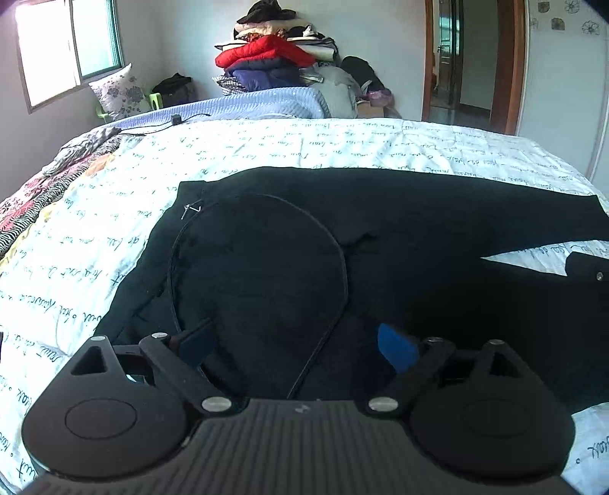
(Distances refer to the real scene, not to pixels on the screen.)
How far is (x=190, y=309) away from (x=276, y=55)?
1.940m

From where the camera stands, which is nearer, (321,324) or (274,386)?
(274,386)

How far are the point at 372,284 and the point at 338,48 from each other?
2.521 m

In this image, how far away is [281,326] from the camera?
23.0 cm

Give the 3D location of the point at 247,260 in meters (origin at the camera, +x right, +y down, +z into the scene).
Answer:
(-0.058, 0.007, 0.293)

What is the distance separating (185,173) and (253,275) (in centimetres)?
33.3

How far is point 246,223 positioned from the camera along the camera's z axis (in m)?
0.334

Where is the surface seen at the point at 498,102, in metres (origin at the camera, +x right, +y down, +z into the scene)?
(1.723, -1.327, 1.772)

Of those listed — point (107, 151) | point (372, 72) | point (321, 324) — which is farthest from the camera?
point (372, 72)

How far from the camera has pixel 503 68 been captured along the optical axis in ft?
5.036

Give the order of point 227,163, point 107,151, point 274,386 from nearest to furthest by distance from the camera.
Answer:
point 274,386 < point 227,163 < point 107,151

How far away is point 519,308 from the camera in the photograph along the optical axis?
21.1 cm

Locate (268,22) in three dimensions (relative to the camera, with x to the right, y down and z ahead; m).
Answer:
(-0.265, -1.766, 1.611)

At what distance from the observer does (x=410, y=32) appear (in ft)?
5.767

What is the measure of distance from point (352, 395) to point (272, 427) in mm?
145

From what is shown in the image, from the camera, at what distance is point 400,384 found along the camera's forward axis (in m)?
0.070

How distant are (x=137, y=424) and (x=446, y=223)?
34.6cm

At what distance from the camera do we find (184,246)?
0.316 metres

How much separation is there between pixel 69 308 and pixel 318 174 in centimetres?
39.3

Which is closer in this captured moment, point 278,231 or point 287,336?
point 287,336

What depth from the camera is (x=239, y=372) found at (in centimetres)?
20.1

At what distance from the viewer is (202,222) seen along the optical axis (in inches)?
13.68

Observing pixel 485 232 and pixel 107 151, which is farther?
pixel 107 151
